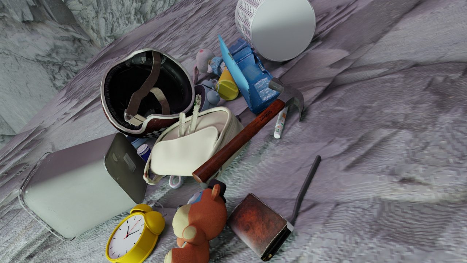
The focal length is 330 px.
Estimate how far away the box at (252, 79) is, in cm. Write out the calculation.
Edges: (219, 34), (261, 111)
True size parallel to the image plane ~ 22.3 cm
Size in pixels = sqrt((261 - 219)**2 + (111 - 34)**2) = 88 px
Distance = focal length * true size / size in pixels = 330 * 22.3 / 88 = 83.6 cm
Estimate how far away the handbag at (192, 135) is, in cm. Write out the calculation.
Edges: (148, 184), (225, 107)
True size parallel to the image plane ~ 24.6 cm
Size in pixels = sqrt((225 - 148)**2 + (184 - 107)**2) = 109 px
Distance = focal length * true size / size in pixels = 330 * 24.6 / 109 = 74.5 cm
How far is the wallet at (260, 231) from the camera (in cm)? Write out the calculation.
Edges: (234, 209), (281, 245)
True size parallel to the image plane ~ 9.7 cm
Size in pixels = sqrt((281 - 234)**2 + (245 - 209)**2) = 59 px
Distance = focal length * true size / size in pixels = 330 * 9.7 / 59 = 54.3 cm
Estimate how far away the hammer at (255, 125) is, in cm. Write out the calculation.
Edges: (287, 84), (203, 183)
True size parallel to the image plane ~ 26.6 cm
Size in pixels = sqrt((287 - 203)**2 + (183 - 84)**2) = 130 px
Distance = focal length * true size / size in pixels = 330 * 26.6 / 130 = 67.5 cm
